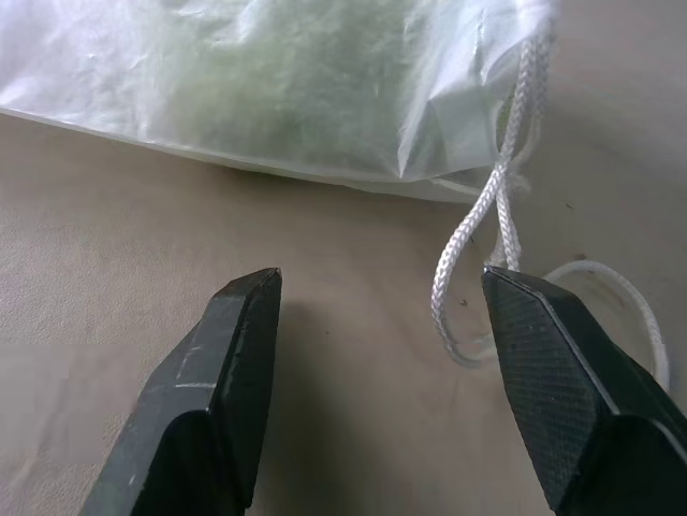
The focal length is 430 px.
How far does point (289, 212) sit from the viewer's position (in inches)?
4.37

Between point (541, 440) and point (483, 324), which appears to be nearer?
point (541, 440)

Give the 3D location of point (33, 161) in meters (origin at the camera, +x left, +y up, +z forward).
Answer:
(0.077, 0.024, 0.105)

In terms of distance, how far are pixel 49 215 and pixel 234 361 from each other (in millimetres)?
68

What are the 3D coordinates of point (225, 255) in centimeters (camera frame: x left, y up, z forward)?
(2.9, 0.1, 10.3)

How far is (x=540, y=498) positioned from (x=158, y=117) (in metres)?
0.122

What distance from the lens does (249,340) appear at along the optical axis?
7.9 cm

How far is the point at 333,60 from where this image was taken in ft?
0.335

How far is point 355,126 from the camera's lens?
0.108 m

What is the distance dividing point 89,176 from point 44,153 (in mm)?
12

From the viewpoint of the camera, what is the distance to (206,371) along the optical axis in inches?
2.71

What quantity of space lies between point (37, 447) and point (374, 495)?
0.064m

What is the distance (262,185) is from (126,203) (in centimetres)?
3.4

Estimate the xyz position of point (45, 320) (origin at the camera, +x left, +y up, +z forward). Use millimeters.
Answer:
(64, -13, 90)

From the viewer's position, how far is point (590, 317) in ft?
0.239

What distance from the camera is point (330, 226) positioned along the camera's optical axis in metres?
0.112

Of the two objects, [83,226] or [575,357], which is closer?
[575,357]

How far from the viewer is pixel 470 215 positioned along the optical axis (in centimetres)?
10.3

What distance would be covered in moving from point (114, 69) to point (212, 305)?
0.061m

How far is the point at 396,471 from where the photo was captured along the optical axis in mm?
86
